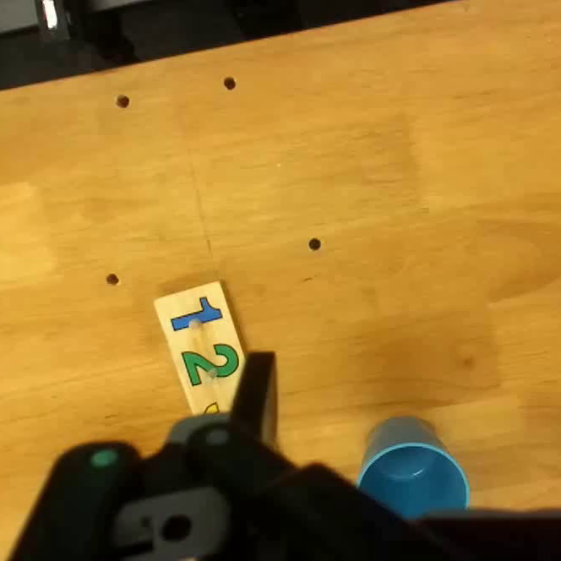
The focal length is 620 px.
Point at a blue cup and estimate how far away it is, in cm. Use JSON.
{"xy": [411, 476], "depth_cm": 49.6}
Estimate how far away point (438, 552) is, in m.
0.08
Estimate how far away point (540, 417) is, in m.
0.49
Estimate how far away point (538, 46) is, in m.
0.44
